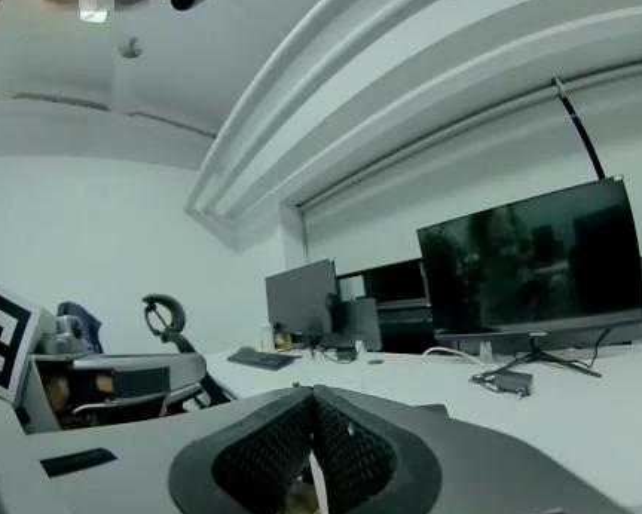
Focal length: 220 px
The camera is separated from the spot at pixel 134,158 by 1.66 m.
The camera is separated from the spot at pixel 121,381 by 0.10 m.
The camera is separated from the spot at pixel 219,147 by 1.23 m.
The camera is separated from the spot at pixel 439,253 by 0.64 m.
